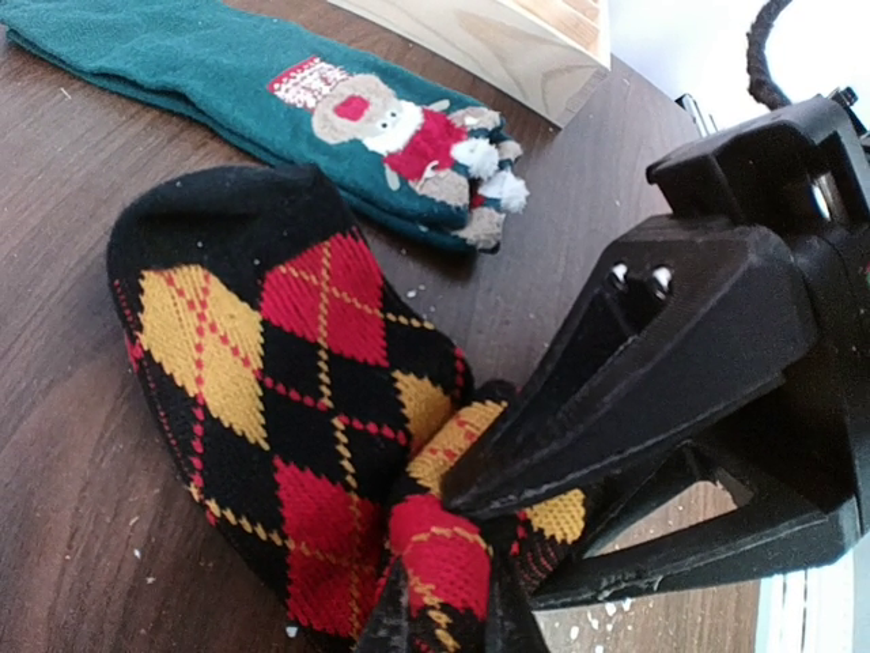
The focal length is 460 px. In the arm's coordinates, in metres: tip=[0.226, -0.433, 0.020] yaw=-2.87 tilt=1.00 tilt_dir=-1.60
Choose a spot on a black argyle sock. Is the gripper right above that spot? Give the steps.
Black argyle sock: at (258, 393)
Where the gripper would land: (451, 572)
Error right in the picture: about -0.046 m
Error up in the picture: about 0.037 m
Picture right, in the arm's axes = (cos(yaw), sin(yaw)) = (cos(-2.87), sin(-2.87)) = (-0.963, -0.268)
Picture up, in the arm's axes = (-sin(yaw), cos(yaw)) = (0.268, -0.963)
Move = error right * picture right + error up * picture up = -0.046 * (-0.963, -0.268) + 0.037 * (0.268, -0.963) = (0.054, -0.023) m
Target = tip + move = (0.226, -0.433) + (0.054, -0.023) = (0.280, -0.456) m
Length of the move = sqrt(0.054^2 + (-0.023)^2) = 0.059 m
Lined up (within 0.02 m)? 0.059 >= 0.02, so no
